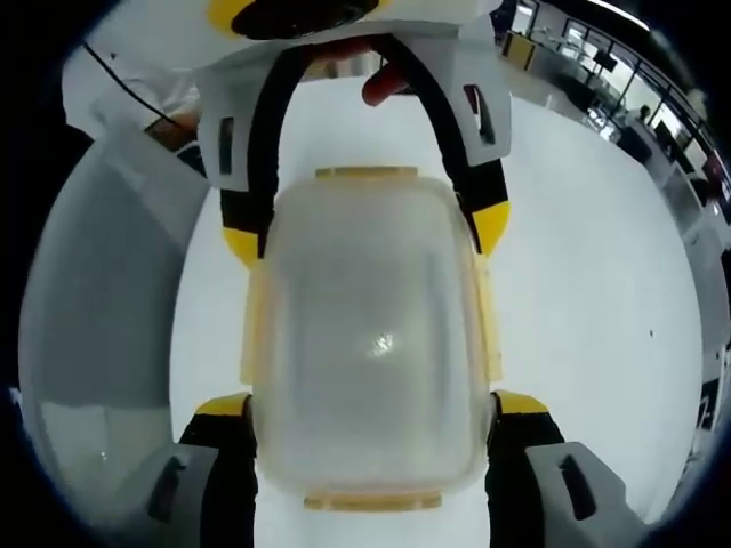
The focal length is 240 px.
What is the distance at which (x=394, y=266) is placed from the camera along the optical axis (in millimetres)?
153

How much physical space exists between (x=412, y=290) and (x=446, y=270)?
0.026 meters

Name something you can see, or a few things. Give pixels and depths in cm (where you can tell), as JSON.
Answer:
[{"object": "container", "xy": [368, 343], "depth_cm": 13.8}, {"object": "chair", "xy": [91, 320]}, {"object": "latches", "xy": [488, 320]}]

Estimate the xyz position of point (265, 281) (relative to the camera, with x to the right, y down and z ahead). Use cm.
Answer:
(-6.3, 0.0, 13.8)

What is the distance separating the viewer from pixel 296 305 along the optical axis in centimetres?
14.3

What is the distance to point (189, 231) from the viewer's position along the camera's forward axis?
22.0 centimetres

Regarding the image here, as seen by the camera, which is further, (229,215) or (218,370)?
(218,370)

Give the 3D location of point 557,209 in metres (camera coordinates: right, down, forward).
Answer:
(0.228, -0.087, 0.218)

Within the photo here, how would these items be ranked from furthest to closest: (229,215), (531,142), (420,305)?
(531,142)
(420,305)
(229,215)

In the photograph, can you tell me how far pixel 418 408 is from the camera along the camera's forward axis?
0.123 meters

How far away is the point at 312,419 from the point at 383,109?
1.190 feet

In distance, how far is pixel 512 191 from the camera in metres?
0.224

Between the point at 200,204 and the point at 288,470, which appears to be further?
the point at 200,204

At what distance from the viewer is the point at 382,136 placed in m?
0.252

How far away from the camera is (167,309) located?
189mm

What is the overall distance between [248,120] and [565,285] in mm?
274

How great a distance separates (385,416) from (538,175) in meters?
0.324

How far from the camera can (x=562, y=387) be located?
150 millimetres
